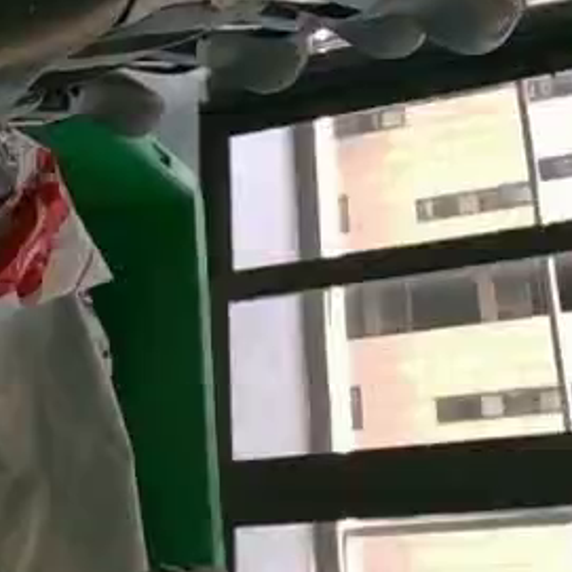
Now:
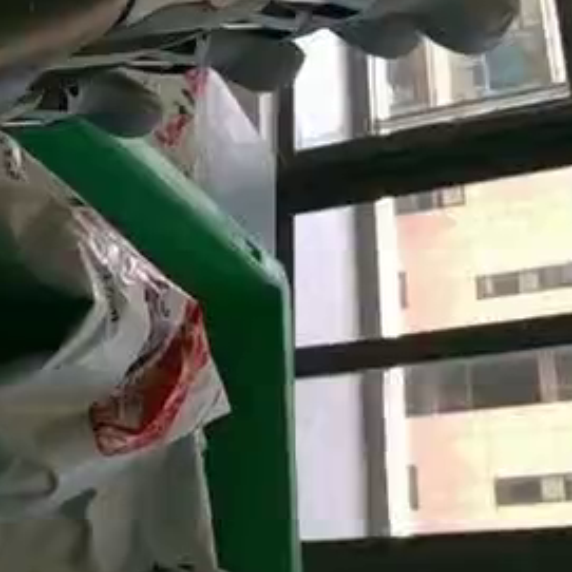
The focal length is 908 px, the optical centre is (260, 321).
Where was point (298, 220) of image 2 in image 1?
[234, 143]
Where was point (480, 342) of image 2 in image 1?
[418, 263]
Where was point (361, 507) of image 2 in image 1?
[305, 428]
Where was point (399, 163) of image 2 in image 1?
[332, 84]
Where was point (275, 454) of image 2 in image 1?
[189, 356]
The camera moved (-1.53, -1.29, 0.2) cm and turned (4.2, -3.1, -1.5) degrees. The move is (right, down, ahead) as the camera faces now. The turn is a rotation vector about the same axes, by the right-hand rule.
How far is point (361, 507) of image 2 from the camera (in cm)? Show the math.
Match in image 1: (305, 428)
Lens distortion: small
With the camera's turn undone = (305, 428) rotated by (-4.2, 3.1, 1.5) degrees = (352, 499)
Disparity in x = 352 − 361 = -9 px, too small to triangulate
Depth by eye ≈ 135.3 cm
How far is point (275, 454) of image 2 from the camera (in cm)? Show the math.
Match in image 1: (189, 356)
Lens distortion: small
With the camera's turn undone = (189, 356) rotated by (-4.2, 3.1, 1.5) degrees = (236, 422)
Disparity in x = 236 − 275 = -39 px
Pixels from centre = 236 − 260 = -24 px
Depth = (focal length × move right − pixels from centre × move ahead) ÷ disparity = (908 × (-1.53) − (-24) × 0.2) ÷ (-39) = (-1389.24 − (-4.8)) ÷ (-39) = -1384.44 ÷ (-39) = 35.5 cm
